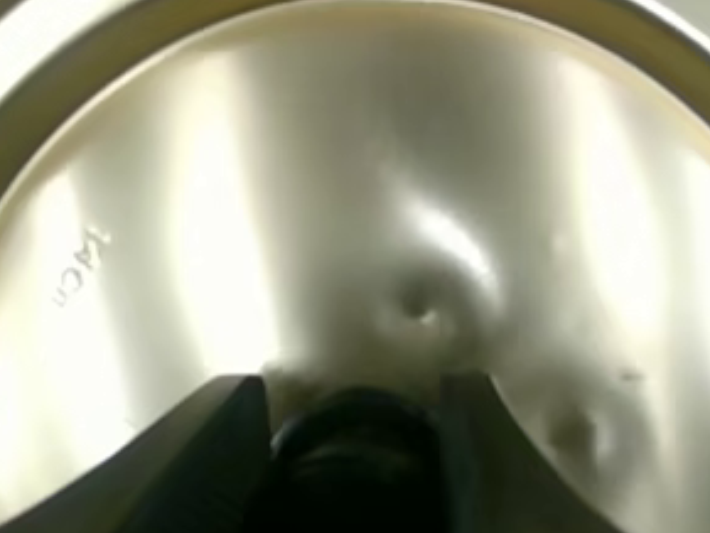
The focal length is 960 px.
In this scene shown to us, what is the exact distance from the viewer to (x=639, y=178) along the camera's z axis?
5.84 inches

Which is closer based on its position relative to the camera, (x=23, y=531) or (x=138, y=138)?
(x=23, y=531)

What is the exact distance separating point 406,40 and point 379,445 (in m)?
0.069

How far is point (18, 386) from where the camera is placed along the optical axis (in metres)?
0.163

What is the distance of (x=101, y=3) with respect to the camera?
0.156 m

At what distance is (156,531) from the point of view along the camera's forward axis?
8.9cm

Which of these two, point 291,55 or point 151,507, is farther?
point 291,55

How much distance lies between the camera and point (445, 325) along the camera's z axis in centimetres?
15.3

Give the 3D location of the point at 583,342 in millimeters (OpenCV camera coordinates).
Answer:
(36, 12, 151)

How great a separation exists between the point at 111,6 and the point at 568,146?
77mm

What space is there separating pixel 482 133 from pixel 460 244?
0.018 m

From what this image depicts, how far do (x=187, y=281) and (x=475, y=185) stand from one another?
49 millimetres

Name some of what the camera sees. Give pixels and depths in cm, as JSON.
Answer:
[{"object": "lid", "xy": [394, 271], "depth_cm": 15.5}]

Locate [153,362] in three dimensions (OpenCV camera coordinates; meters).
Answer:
(-0.032, 0.015, 0.159)

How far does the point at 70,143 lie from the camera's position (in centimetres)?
16.2

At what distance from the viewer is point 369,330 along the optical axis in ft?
0.508

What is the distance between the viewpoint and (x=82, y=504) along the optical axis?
0.090 metres
